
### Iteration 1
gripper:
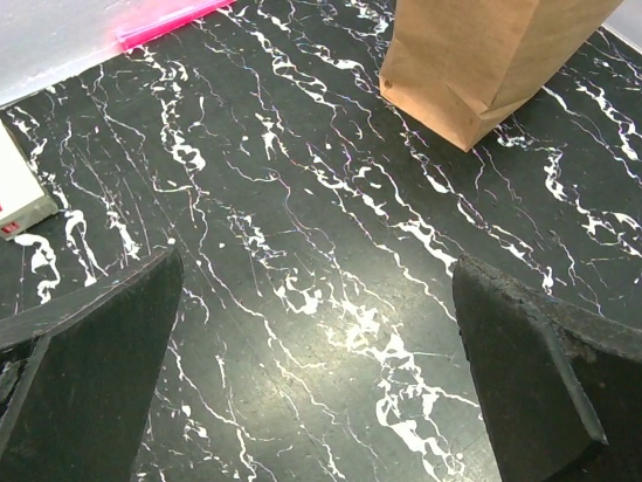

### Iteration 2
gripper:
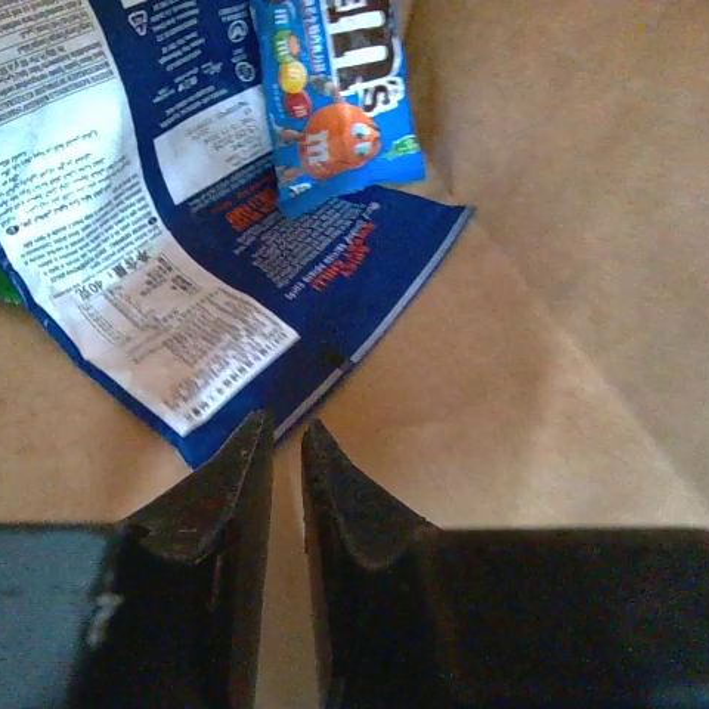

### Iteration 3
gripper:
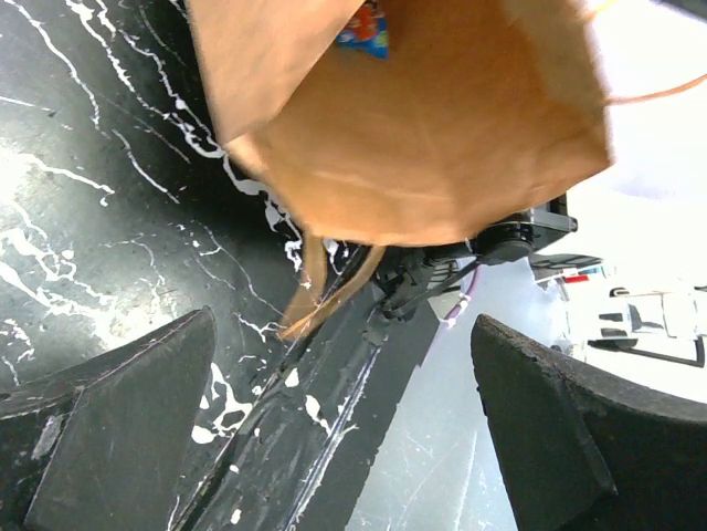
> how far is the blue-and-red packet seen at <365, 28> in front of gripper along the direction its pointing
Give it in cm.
Approximately 33.5 cm
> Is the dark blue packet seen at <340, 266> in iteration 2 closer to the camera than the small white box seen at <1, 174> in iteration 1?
Yes
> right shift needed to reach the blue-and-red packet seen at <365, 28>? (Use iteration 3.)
Yes
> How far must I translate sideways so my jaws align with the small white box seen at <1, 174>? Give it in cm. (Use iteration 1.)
Left: 30.3 cm
